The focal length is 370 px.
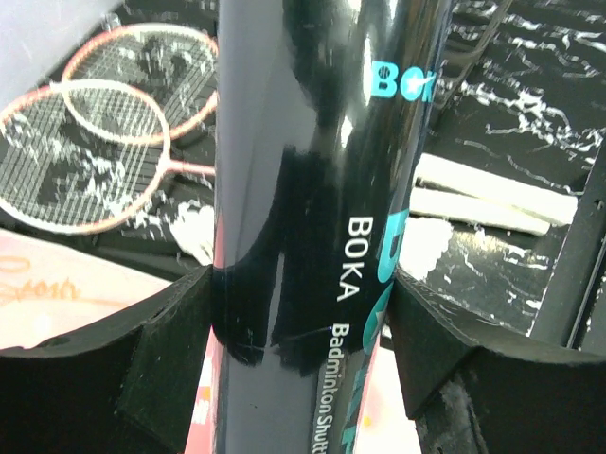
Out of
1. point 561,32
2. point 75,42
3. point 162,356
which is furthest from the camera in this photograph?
point 75,42

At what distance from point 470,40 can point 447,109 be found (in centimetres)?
12.2

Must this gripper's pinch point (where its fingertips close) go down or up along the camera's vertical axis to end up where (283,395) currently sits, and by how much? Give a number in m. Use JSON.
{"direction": "down", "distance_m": 0.038}

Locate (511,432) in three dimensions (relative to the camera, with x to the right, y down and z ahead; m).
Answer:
(0.036, 0.035, 0.064)

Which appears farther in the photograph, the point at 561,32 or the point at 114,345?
the point at 561,32

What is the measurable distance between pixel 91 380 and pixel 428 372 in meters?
0.080

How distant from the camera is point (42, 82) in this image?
1.730 ft

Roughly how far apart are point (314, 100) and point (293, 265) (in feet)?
0.143

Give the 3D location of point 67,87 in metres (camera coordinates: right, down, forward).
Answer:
(-0.318, -0.193, 0.491)

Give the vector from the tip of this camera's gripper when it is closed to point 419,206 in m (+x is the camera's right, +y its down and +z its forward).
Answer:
(0.125, -0.045, 0.243)

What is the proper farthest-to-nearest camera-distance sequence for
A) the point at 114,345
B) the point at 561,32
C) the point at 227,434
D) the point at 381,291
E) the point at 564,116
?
the point at 561,32
the point at 564,116
the point at 227,434
the point at 381,291
the point at 114,345

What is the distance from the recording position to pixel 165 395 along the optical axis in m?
0.096

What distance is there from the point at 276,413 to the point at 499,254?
338 millimetres

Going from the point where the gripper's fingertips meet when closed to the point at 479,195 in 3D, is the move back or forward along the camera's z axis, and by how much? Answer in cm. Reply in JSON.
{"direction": "forward", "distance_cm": 22.8}

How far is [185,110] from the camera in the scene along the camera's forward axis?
481 mm

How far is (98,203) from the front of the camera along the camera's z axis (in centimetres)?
43.6

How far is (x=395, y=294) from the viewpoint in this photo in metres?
0.133

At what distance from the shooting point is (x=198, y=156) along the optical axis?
1.506ft

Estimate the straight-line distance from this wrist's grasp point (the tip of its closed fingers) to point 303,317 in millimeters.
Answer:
40

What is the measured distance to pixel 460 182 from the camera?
14.98 inches

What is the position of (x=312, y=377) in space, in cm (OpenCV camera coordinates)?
(0.3, 4.9, 12.3)

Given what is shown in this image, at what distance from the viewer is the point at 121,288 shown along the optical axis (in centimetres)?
39.2

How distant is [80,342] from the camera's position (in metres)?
0.073

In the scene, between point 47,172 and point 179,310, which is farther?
point 47,172

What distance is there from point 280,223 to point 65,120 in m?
0.515

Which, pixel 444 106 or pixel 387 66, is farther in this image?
pixel 444 106

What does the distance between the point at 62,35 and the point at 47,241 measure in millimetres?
320
